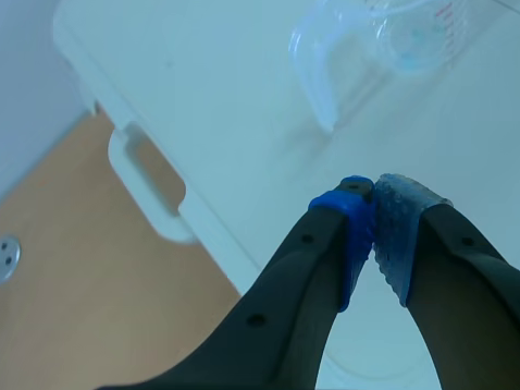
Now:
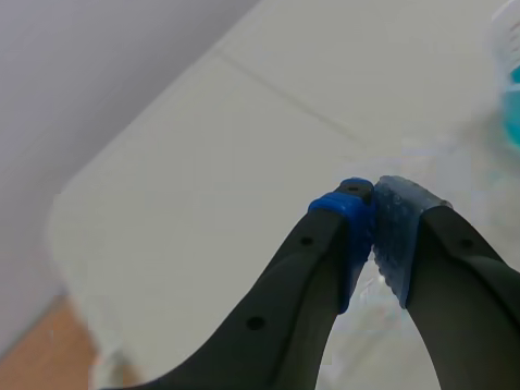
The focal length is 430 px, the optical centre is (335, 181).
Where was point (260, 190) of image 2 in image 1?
out of view
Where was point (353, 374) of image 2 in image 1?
[334, 145]
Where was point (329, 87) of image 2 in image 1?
out of view
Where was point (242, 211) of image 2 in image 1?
[228, 19]
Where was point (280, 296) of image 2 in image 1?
on the gripper
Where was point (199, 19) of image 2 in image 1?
out of view
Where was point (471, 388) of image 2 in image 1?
on the gripper
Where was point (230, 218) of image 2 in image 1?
[217, 26]
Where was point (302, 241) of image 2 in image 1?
on the gripper
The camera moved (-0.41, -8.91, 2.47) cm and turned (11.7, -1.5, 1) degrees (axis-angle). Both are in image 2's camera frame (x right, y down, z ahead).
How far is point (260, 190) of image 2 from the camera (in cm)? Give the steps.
Same point in image 1: out of view, so can't triangulate
Depth ~ 38.2 cm
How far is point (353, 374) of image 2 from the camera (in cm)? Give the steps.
Same point in image 1: (334, 145)
Lens distortion: small
Corrected for the turn = (334, 145) rotated by (-11.7, 1.5, -1) degrees = (345, 233)
Shift in y = 233 - 374 = -141 px
Pixels from centre = 233 - 181 = 52 px
Depth = (focal length * move down - pixels from centre * move ahead) / shift = (430 * (-8.91) - 52 * 2.47) / (-141) = (-3831.3 - 128.44) / (-141) = -3959.74 / (-141) = 28.1 cm
